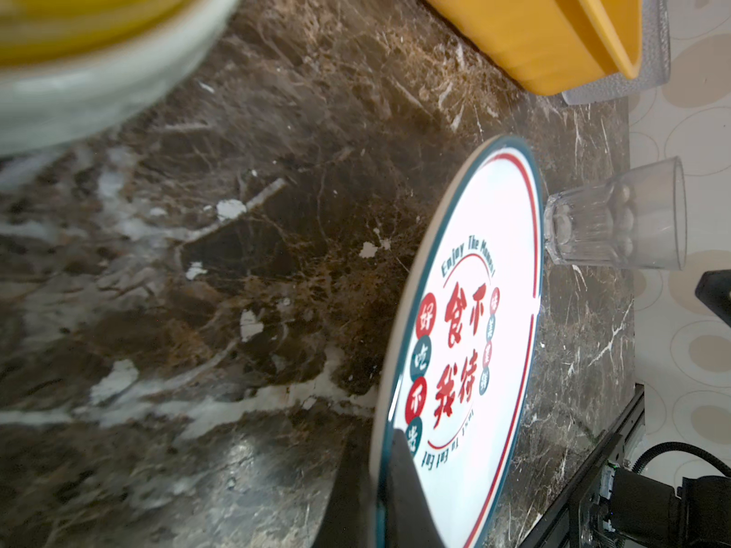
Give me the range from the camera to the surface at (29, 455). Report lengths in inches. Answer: 3.1in.
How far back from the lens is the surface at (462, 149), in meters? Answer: 0.201m.
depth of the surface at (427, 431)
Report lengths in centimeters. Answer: 14.0cm.
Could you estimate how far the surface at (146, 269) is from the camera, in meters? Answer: 0.095m.
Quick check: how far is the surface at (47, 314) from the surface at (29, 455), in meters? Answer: 0.033m.
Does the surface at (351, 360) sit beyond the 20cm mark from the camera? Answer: No.
